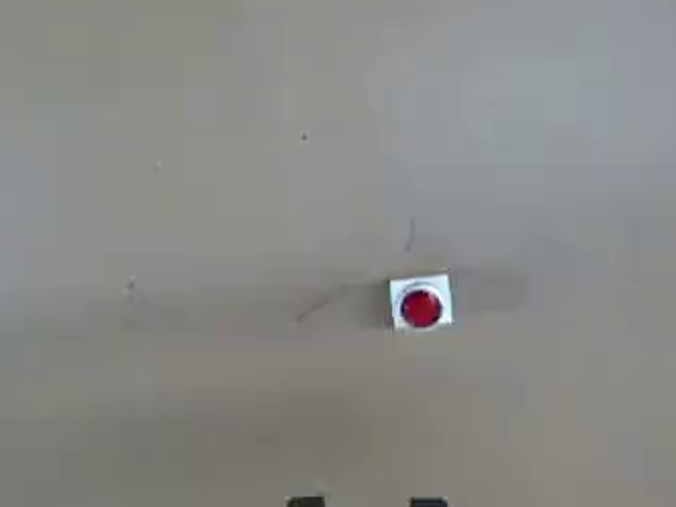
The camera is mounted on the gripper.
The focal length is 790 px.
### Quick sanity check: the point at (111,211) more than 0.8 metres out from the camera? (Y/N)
N.

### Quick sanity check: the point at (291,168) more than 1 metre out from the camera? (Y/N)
N.

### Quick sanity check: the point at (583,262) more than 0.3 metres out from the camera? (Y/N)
Y.

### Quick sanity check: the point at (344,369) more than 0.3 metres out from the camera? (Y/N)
Y.

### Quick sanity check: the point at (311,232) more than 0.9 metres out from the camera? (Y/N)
N.

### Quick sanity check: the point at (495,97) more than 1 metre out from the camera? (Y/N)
N.

